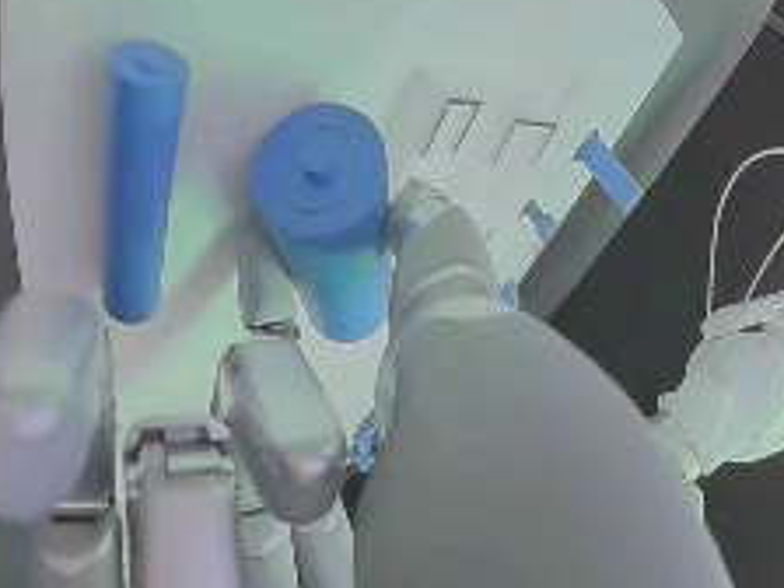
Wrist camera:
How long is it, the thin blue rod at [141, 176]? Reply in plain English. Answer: close to 49mm
